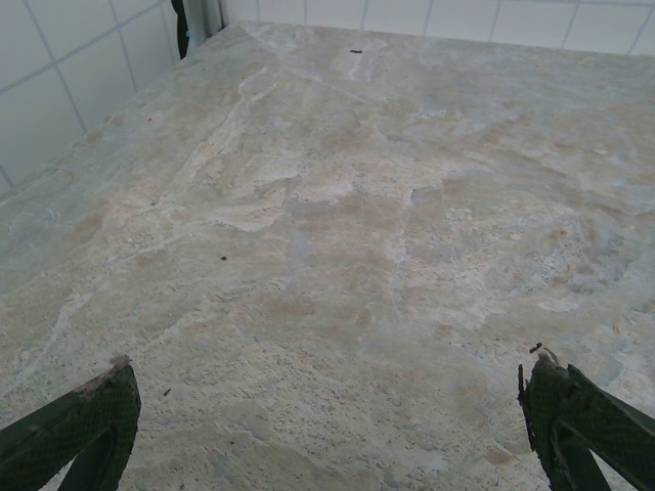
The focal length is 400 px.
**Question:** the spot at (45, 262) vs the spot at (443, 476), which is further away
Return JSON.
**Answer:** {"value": "spot at (45, 262)"}

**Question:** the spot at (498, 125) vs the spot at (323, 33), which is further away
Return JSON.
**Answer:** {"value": "spot at (323, 33)"}

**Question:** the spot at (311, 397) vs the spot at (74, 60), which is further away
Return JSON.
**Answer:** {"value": "spot at (74, 60)"}

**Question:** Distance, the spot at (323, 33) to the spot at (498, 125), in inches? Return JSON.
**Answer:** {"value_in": 9.5}

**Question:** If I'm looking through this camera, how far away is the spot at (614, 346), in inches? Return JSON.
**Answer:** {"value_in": 6.4}

